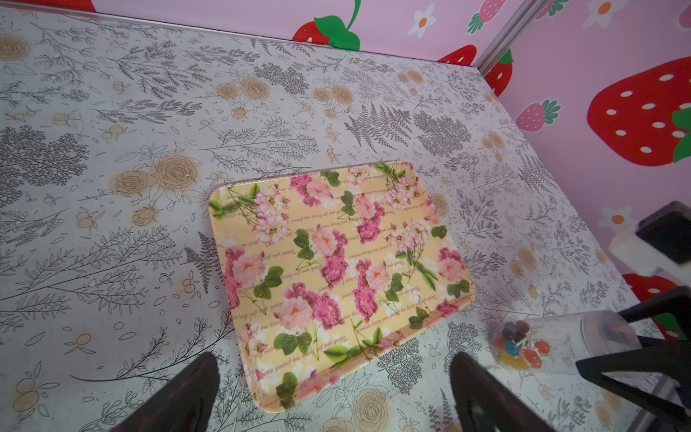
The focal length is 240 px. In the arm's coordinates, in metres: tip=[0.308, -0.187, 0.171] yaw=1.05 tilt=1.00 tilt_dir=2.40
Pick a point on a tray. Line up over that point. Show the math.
Tray: at (335, 262)
Spot straight below the gripper: (283, 362)
Gap right in the image ≈ 0.050 m
Gap up in the image ≈ 0.096 m
Image right, in the arm's axes = (cos(yaw), sin(yaw)) = (cos(1.05), sin(1.05)) = (0.498, 0.867)
Image up, in the arm's axes = (-sin(yaw), cos(yaw)) = (-0.867, 0.498)
Move = gap right × image right + gap up × image up = 0.050 × (0.498, 0.867) + 0.096 × (-0.867, 0.498) = (-0.058, 0.091) m
Goal = tip + move = (0.308, -0.187) + (-0.058, 0.091) = (0.250, -0.096) m
Length of the move = √((-0.058)² + 0.091²) = 0.108 m
Lined up already (within 0.02 m)? 0.108 ≥ 0.02, so no
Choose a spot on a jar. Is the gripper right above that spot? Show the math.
Jar: at (560, 345)
Spot straight below the gripper: (283, 362)
Gap right in the image ≈ 0.272 m
Gap up in the image ≈ 0.014 m
Image right, in the arm's axes = (cos(yaw), sin(yaw)) = (cos(1.05), sin(1.05)) = (0.498, 0.867)
Image up, in the arm's axes = (-sin(yaw), cos(yaw)) = (-0.867, 0.498)
Move = gap right × image right + gap up × image up = 0.272 × (0.498, 0.867) + 0.014 × (-0.867, 0.498) = (0.123, 0.243) m
Goal = tip + move = (0.308, -0.187) + (0.123, 0.243) = (0.431, 0.056) m
Length of the move = √(0.123² + 0.243²) = 0.272 m
Lined up (within 0.02 m)? 0.272 ≥ 0.02, so no
